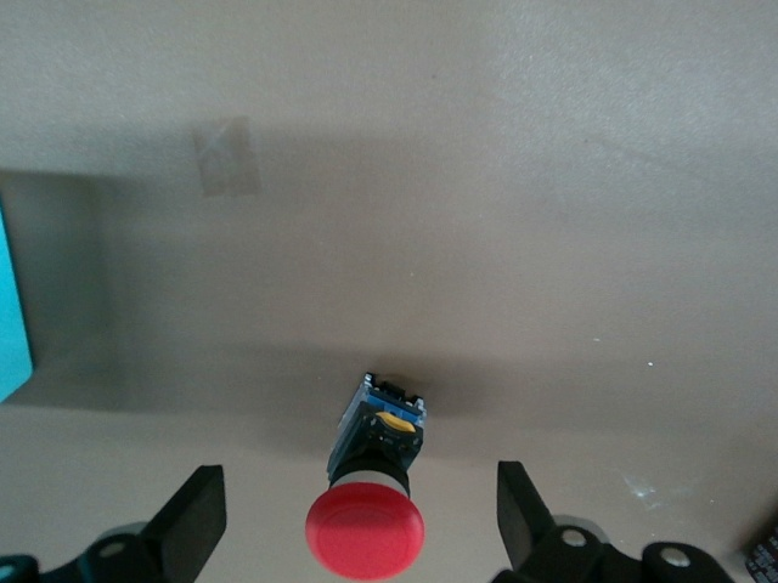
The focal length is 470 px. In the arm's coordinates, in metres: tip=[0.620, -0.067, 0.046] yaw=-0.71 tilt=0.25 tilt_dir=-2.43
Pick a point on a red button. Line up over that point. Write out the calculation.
Red button: pixel (366, 528)
Where the gripper would land: (363, 474)
Gap right in the picture ≈ 0.003 m
Gap up in the picture ≈ -0.004 m
Picture right, in the arm's axes = (cos(yaw), sin(yaw)) = (cos(-0.71), sin(-0.71)) = (0.758, -0.652)
Picture up, in the arm's axes = (-sin(yaw), cos(yaw)) = (0.652, 0.758)
Move = gap right × picture right + gap up × picture up = 0.003 × (0.758, -0.652) + (-0.004) × (0.652, 0.758) = (0.000, -0.005) m
New position = tip + move = (0.620, -0.067) + (0.000, -0.005) = (0.620, -0.072) m
Length of the move = √(0.000² + (-0.005)²) = 0.005 m
Lined up to begin with (within 0.02 m)? 0.005 < 0.02, so yes
